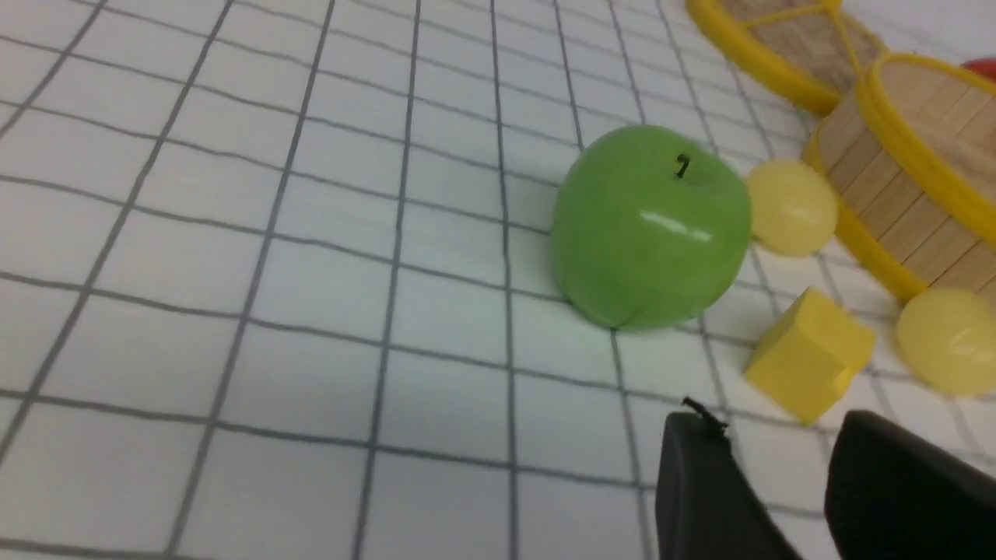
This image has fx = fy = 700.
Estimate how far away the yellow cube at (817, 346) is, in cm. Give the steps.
True size: about 4.9 cm
Edges: (774, 402), (845, 311)
Apparent size = sqrt((845 - 774)^2 + (402 - 311)^2) = 115 px
Depth = focal length * true size / apparent size = 700 * 4.9 / 115 = 29.8 cm
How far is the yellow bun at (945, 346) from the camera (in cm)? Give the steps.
True size: about 5.2 cm
Edges: (945, 288), (945, 393)
Apparent size = 393 - 288 = 105 px
Depth = focal length * true size / apparent size = 700 * 5.2 / 105 = 34.7 cm
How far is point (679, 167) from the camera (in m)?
0.265
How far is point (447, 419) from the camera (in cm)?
23.8
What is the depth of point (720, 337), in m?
0.319
